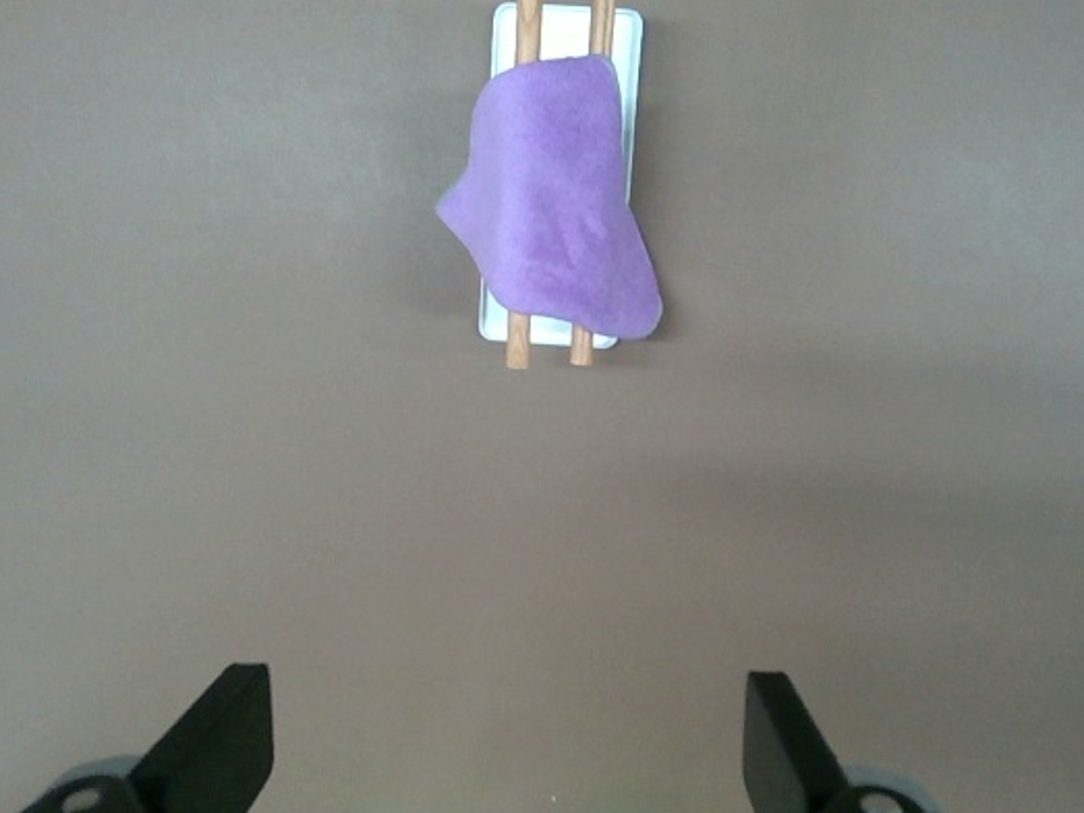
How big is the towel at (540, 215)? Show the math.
Actual size ≈ 14.4 cm
Edge pixels: (511, 69), (561, 317)
Size in pixels = √((561 - 511)² + (317 - 69)²) = 253 px
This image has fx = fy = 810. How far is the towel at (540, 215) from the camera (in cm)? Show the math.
Depth = focal length · actual size / size in pixels = 810 · 14.4 / 253 = 46.1 cm
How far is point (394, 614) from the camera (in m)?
0.67
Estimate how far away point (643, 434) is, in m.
0.63
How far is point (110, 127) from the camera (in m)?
0.60
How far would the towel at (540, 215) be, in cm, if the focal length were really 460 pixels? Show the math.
Depth = focal length · actual size / size in pixels = 460 · 14.4 / 253 = 26.2 cm
